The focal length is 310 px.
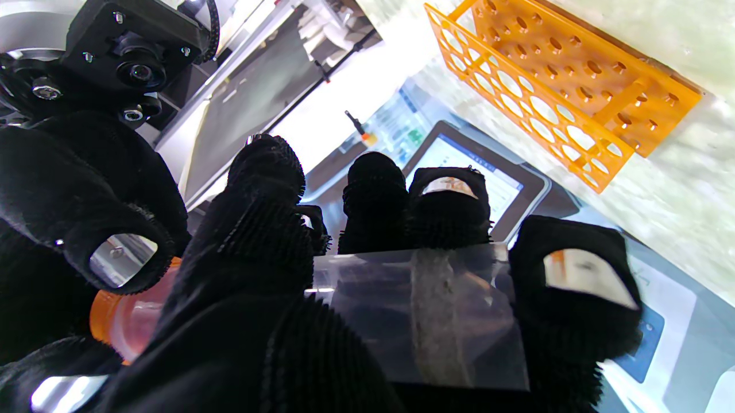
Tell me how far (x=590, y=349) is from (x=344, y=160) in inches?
42.37

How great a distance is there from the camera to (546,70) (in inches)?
11.45

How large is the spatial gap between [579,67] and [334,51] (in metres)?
1.590

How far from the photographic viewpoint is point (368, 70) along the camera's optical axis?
1300 mm

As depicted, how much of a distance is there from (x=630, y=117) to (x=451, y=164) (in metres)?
0.618

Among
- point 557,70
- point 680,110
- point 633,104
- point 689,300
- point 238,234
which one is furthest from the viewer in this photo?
point 689,300

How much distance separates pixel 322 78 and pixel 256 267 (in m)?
1.599

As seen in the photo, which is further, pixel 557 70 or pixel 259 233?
pixel 557 70

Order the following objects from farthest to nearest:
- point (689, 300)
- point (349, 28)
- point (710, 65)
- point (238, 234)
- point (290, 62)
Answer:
1. point (290, 62)
2. point (349, 28)
3. point (689, 300)
4. point (710, 65)
5. point (238, 234)

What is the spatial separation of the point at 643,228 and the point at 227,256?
49.8 centimetres

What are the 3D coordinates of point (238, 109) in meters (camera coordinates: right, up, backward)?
(-0.842, 0.640, -2.090)

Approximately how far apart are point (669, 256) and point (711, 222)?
0.472 ft

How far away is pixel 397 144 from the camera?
100.9cm

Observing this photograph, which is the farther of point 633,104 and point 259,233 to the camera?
point 633,104

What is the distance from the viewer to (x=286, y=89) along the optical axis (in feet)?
5.778

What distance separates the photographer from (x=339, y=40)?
1.673 m

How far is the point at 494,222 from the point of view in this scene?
28.16 inches

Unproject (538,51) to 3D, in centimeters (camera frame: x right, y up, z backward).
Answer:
(15.7, 13.9, -28.1)

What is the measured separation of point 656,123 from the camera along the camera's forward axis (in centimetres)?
22.5

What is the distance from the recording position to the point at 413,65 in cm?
77.8

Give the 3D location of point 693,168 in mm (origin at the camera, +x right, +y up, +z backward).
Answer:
(253, 28, -236)

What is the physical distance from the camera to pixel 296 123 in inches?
57.25

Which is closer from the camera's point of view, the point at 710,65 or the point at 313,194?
the point at 710,65
